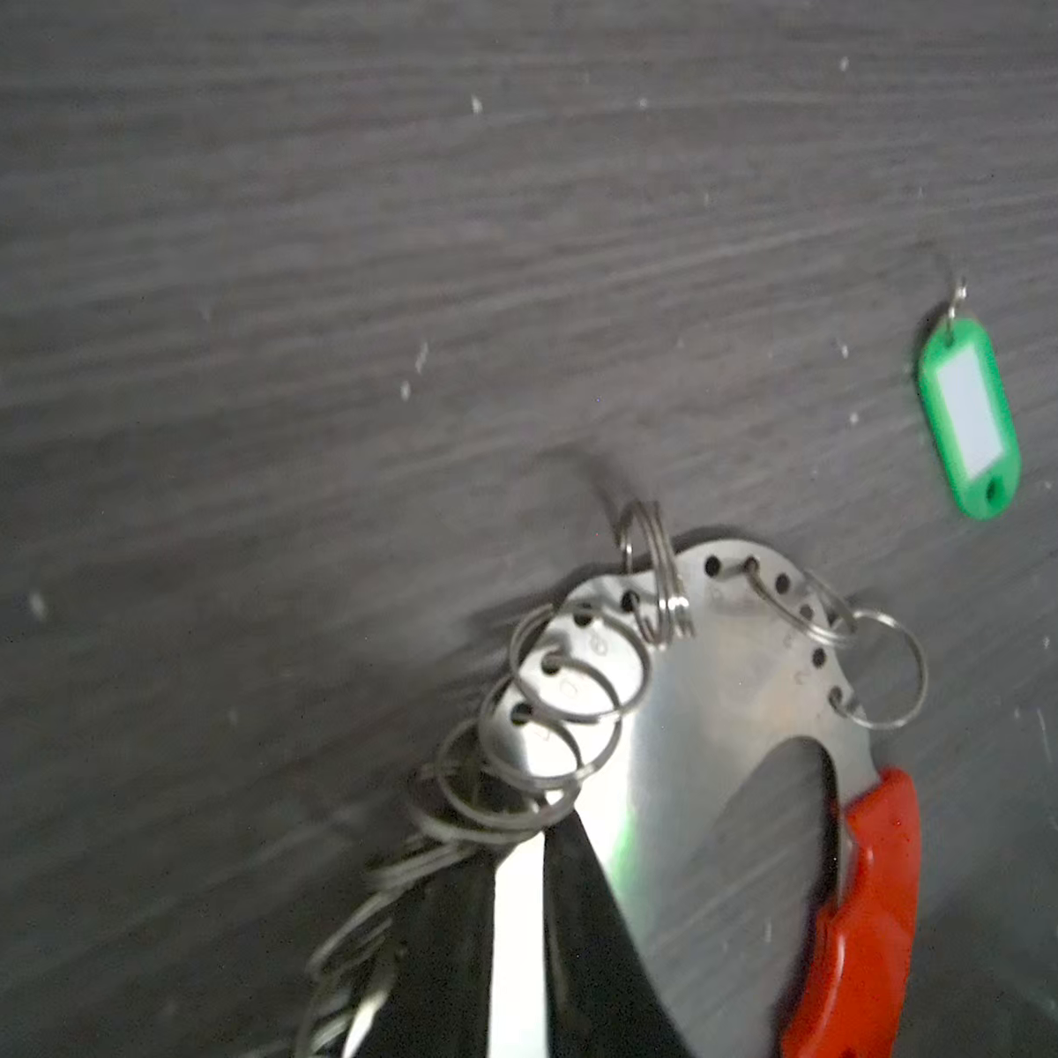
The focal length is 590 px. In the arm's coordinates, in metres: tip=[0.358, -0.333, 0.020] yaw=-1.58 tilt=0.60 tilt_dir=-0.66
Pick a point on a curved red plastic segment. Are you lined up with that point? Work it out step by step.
Curved red plastic segment: at (847, 1011)
Spot straight below the gripper: (502, 839)
Gap right in the picture ≈ 0.081 m
Gap up in the picture ≈ -0.053 m
Picture right, in the arm's axes = (cos(yaw), sin(yaw)) = (cos(-1.58), sin(-1.58)) = (-0.009, -1.000)
Picture up, in the arm's axes = (-sin(yaw), cos(yaw)) = (1.000, -0.009)
Move = gap right × picture right + gap up × picture up = 0.081 × (-0.009, -1.000) + (-0.053) × (1.000, -0.009) = (-0.054, -0.081) m
New position = tip + move = (0.358, -0.333) + (-0.054, -0.081) = (0.304, -0.414) m
Length of the move = √((-0.054)² + (-0.081)²) = 0.097 m
Lined up (within 0.02 m)? 0.097 ≥ 0.02, so no
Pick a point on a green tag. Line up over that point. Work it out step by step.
Green tag: at (959, 380)
Spot straight below the gripper: (502, 839)
Gap right in the picture ≈ 0.118 m
Gap up in the picture ≈ 0.079 m
Picture right, in the arm's axes = (cos(yaw), sin(yaw)) = (cos(-1.58), sin(-1.58)) = (-0.009, -1.000)
Picture up, in the arm's axes = (-sin(yaw), cos(yaw)) = (1.000, -0.009)
Move = gap right × picture right + gap up × picture up = 0.118 × (-0.009, -1.000) + 0.079 × (1.000, -0.009) = (0.078, -0.119) m
New position = tip + move = (0.358, -0.333) + (0.078, -0.119) = (0.436, -0.452) m
Length of the move = √(0.078² + (-0.119)²) = 0.142 m
Lined up before the move (within 0.02 m)? 0.142 ≥ 0.02, so no
